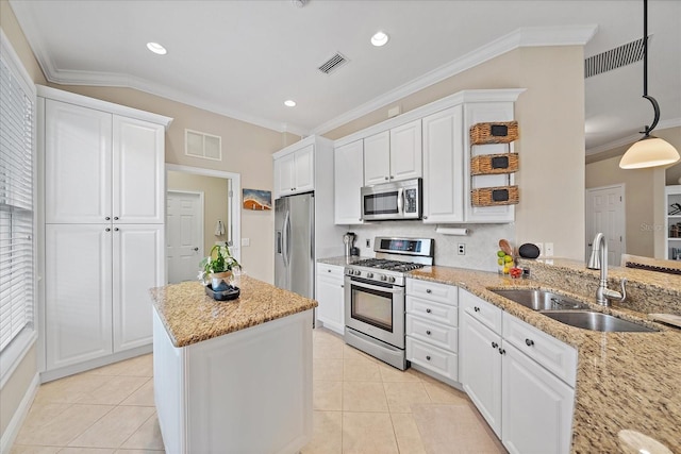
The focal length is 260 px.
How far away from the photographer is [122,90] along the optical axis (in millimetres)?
2873

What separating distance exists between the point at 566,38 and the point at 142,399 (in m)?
4.54

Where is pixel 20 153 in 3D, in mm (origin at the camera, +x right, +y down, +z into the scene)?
(-2329, -535, 1928)

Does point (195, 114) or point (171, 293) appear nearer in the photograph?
point (171, 293)

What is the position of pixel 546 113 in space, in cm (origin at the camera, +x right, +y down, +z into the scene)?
(179, -99, 230)

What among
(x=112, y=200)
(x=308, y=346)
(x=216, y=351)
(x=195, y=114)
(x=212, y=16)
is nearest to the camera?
(x=216, y=351)

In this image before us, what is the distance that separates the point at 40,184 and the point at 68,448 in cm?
196

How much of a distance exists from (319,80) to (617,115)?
14.5ft

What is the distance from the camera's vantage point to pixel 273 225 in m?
4.05

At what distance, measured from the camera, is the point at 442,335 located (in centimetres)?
217

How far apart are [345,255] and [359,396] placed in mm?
1849

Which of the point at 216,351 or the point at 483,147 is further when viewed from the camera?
the point at 483,147

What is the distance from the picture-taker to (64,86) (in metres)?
2.67

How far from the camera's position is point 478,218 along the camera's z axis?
2.32 meters

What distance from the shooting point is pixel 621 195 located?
187 inches

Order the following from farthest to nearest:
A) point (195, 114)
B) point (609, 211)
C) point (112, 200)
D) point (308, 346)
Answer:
point (609, 211) → point (195, 114) → point (112, 200) → point (308, 346)

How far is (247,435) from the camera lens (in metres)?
1.27

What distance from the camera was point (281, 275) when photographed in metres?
3.83

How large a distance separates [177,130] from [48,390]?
2.77 metres

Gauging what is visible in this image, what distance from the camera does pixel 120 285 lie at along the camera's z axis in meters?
2.54

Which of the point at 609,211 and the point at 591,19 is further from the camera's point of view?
the point at 609,211

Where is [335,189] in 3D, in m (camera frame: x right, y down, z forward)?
(-0.06, -0.50, 3.55)

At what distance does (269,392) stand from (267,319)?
39cm
